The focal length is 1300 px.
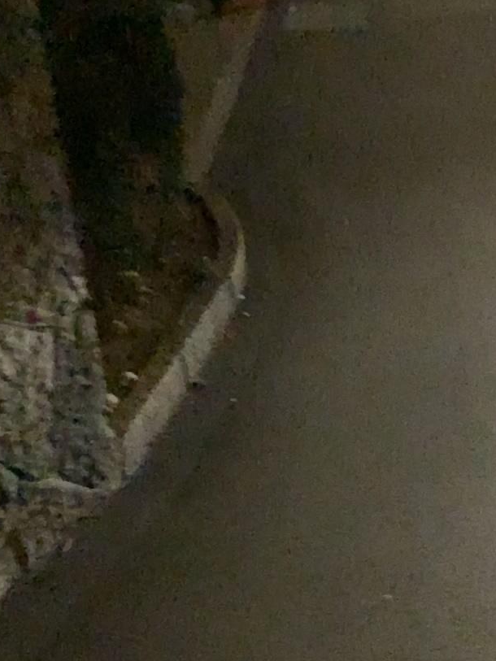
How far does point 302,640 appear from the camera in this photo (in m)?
2.46

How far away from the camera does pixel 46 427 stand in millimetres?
2877

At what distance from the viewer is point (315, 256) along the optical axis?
189 inches

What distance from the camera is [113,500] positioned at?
10.1 feet

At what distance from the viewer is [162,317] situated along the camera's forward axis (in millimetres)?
4084

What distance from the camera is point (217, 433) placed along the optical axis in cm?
340

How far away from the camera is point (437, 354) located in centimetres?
384

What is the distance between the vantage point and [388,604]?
2.56 m

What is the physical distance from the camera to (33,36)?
287 cm
